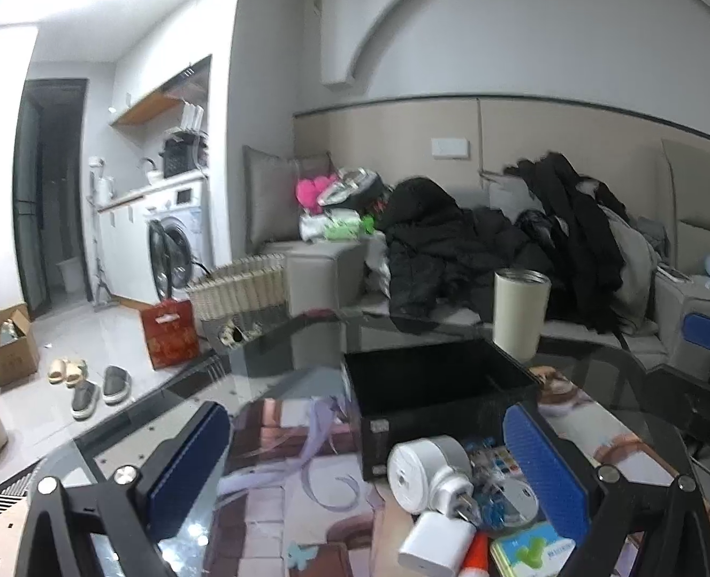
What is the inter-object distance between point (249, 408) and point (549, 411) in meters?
0.36

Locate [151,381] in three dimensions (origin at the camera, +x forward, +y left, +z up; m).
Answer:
(1.186, 0.887, -0.388)

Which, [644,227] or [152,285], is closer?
[644,227]

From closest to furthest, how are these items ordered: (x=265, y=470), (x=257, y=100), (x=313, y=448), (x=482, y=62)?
(x=265, y=470), (x=313, y=448), (x=482, y=62), (x=257, y=100)

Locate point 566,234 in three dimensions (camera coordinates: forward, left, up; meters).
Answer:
(0.804, -0.610, 0.168)

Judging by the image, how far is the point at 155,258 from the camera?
61.55 inches

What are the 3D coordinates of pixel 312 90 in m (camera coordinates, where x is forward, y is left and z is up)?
(1.643, 0.252, 1.149)

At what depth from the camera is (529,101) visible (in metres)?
1.17

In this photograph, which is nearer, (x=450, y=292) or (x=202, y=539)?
(x=202, y=539)

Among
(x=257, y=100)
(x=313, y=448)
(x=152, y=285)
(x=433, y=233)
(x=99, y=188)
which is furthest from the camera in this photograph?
(x=99, y=188)

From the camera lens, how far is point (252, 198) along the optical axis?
1.46 m

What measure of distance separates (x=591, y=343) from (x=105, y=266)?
3.21 meters

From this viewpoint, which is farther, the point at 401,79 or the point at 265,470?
the point at 401,79

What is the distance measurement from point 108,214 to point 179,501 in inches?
114.96

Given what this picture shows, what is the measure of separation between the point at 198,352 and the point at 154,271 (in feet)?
1.94

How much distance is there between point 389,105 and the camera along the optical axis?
148.3 cm

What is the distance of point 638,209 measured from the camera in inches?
40.65

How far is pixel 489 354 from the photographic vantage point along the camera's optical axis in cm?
35.2

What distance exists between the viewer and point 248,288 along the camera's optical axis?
3.775 ft

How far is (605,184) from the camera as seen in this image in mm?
1090

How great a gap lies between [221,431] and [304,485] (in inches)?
7.71

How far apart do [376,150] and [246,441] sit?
154.0cm

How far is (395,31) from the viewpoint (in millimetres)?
1368
